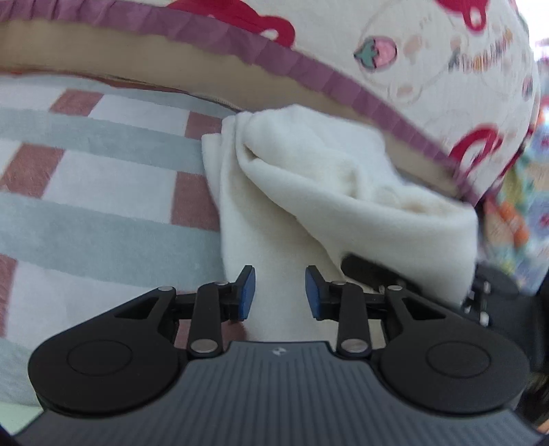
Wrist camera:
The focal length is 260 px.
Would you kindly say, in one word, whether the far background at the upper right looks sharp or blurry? Blurry
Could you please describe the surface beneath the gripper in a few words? A striped, checked fabric sheet
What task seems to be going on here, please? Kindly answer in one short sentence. The gripper seems to be handling or folding a pale cloth.
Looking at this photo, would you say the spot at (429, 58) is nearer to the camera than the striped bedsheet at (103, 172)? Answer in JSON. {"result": false}
